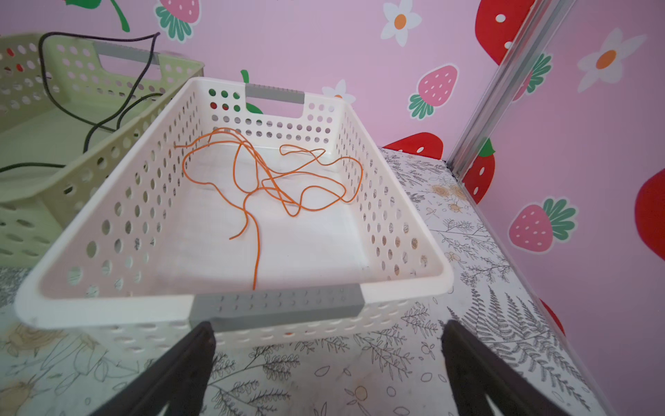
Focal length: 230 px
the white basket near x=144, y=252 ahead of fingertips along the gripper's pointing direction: 8 centimeters
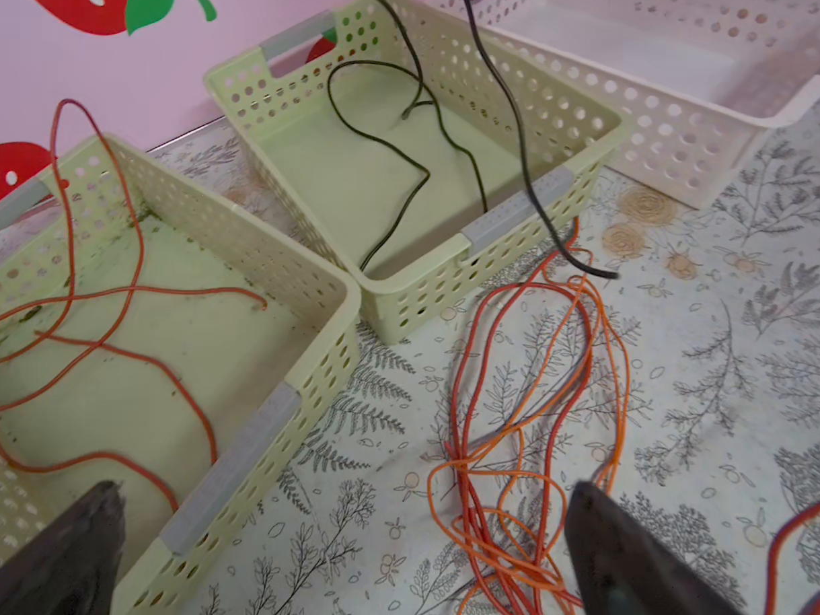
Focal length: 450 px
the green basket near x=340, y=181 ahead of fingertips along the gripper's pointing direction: 34 centimeters
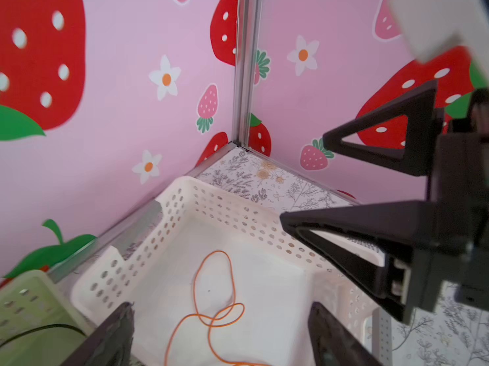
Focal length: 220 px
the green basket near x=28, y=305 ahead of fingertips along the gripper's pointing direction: 11 centimeters
